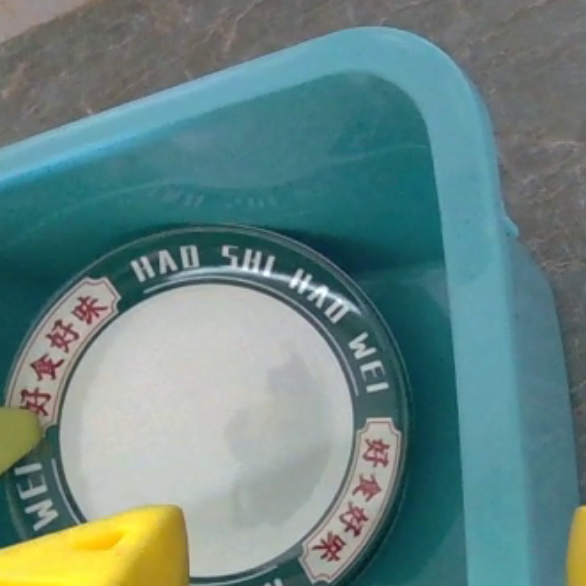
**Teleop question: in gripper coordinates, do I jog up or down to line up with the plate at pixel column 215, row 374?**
down

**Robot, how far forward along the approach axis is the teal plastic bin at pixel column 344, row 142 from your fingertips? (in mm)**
171 millimeters

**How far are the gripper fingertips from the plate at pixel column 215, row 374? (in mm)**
224 millimeters

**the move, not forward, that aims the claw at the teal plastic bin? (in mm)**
left: 12 millimeters; up: 9 millimeters

